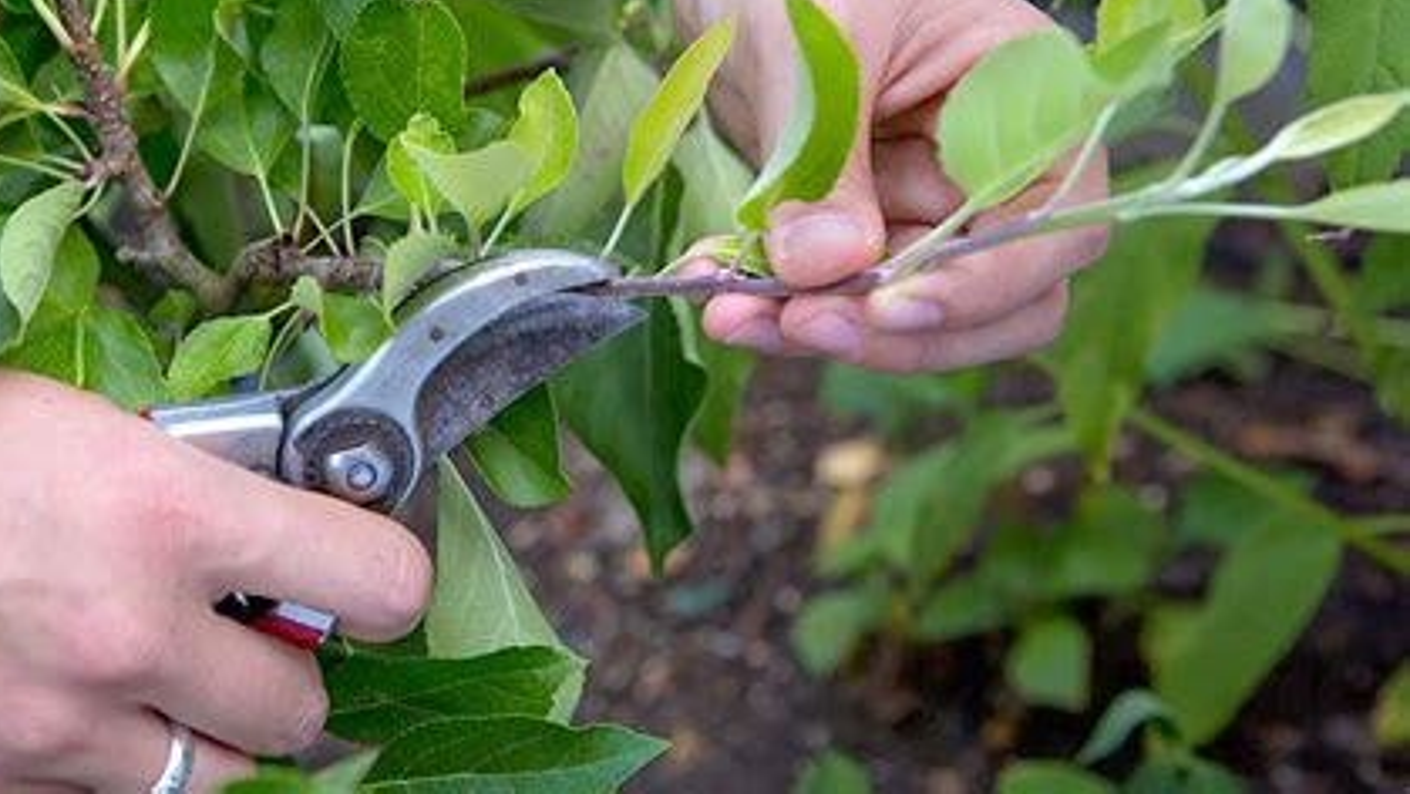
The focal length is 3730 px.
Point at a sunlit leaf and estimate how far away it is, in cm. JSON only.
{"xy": [442, 691], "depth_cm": 68.2}
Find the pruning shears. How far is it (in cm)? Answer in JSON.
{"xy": [408, 395], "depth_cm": 65.1}
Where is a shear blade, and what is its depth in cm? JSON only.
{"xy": [513, 361], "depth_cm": 66.2}
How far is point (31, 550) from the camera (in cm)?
60.3
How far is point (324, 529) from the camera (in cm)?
63.5
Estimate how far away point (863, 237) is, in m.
0.64
